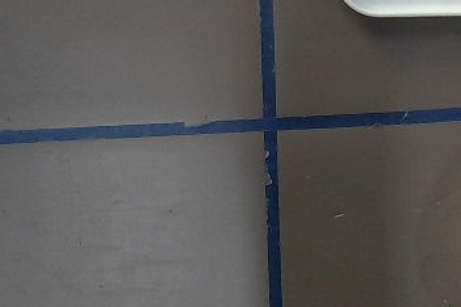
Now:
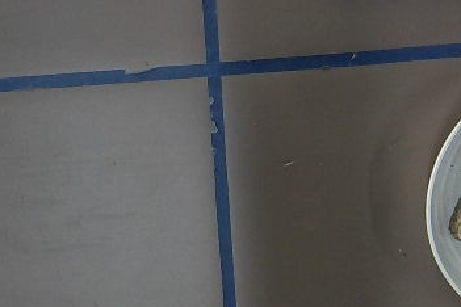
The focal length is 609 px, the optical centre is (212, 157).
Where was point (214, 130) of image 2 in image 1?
[269, 182]
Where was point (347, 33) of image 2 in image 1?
[399, 93]
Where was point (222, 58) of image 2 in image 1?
[279, 114]
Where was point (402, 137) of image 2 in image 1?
[450, 192]
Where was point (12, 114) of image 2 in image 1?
[74, 163]
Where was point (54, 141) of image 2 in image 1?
[113, 188]
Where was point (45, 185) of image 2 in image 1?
[102, 231]
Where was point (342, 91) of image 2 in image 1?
[393, 147]
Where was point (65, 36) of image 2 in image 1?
[128, 89]
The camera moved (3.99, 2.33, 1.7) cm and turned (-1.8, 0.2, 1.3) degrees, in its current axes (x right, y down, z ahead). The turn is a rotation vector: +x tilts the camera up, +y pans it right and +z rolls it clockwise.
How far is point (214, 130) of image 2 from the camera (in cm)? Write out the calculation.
In image 1: (269, 182)
Lens distortion: small
Corrected for the turn = (269, 182) rotated by (1.8, -0.2, -1.3) degrees = (267, 162)
Shift in x = 267 - 214 = 53 px
Pixels from centre = 267 - 212 = 55 px
Depth = (focal length * move right - pixels from centre * move ahead) / shift = (609 * 3.99 - 55 * 1.7) / 53 = (2429.91 - 93.5) / 53 = 2336.41 / 53 = 44.1 cm
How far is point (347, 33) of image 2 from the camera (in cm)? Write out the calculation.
In image 1: (399, 93)
Lens distortion: small
Corrected for the turn = (399, 93) rotated by (1.8, -0.2, -1.3) degrees = (396, 69)
Shift in x = 396 - 347 = 49 px
Pixels from centre = 396 - 212 = 184 px
Depth = (focal length * move right - pixels from centre * move ahead) / shift = (609 * 3.99 - 184 * 1.7) / 49 = (2429.91 - 312.8) / 49 = 2117.11 / 49 = 43.2 cm
